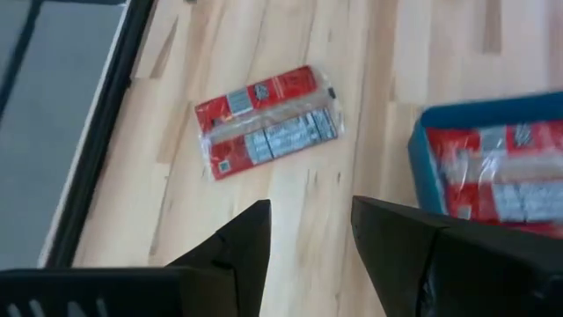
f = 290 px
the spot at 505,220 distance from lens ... 24 cm
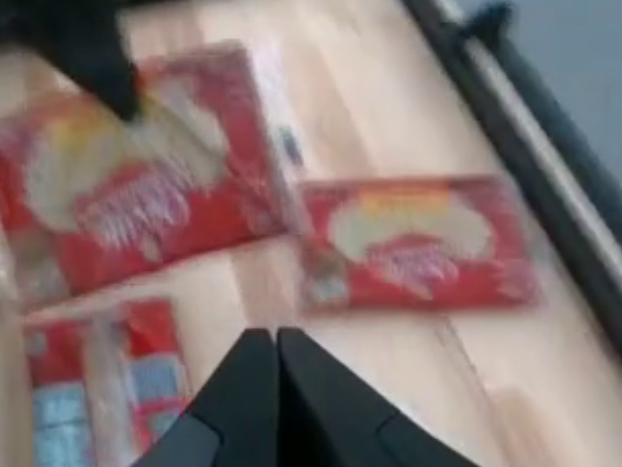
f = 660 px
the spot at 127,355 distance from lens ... 43 cm
